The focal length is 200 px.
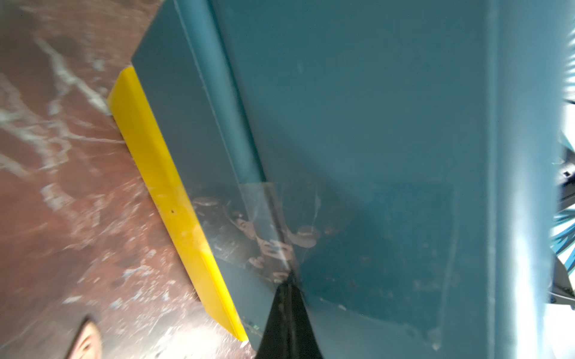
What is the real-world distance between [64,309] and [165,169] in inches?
4.65

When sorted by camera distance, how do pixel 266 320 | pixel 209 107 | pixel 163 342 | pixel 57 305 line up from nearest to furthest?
pixel 209 107 → pixel 266 320 → pixel 57 305 → pixel 163 342

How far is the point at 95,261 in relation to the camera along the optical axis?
0.507 feet

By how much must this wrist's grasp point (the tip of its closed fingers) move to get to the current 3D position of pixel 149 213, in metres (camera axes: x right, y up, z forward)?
(-0.124, 0.021, 0.086)

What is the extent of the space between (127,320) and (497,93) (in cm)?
24.8

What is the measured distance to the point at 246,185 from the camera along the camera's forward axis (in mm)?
80

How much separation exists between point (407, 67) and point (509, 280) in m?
0.048

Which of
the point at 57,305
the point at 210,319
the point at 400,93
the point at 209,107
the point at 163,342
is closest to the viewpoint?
the point at 400,93

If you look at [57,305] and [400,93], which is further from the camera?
[57,305]

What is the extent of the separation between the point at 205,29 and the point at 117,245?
17.9 cm

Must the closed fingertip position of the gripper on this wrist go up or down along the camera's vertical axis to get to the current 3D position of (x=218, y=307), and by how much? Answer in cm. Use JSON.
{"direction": "down", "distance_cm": 5.0}

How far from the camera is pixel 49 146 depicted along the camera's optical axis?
139 mm

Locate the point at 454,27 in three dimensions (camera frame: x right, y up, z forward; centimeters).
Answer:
(2.9, 2.5, 3.5)

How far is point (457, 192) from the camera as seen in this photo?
0.138 ft

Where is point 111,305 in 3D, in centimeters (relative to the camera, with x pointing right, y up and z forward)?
(-14.0, -9.5, 16.0)

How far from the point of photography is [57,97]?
0.468 ft

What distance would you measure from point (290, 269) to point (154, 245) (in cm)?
15.8

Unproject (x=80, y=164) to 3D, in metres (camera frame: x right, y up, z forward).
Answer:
(-0.154, 0.010, 0.150)

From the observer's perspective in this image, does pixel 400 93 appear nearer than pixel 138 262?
Yes

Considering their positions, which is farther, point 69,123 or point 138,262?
point 138,262

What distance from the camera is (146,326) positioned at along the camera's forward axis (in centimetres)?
17.7

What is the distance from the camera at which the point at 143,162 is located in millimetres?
159

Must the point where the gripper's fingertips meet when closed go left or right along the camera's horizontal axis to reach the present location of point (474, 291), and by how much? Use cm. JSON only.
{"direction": "right", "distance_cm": 4.5}

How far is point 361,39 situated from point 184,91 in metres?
0.068

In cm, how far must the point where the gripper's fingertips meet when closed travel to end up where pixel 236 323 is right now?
9.5

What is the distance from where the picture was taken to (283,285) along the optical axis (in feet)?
0.301

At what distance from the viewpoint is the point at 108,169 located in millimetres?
162
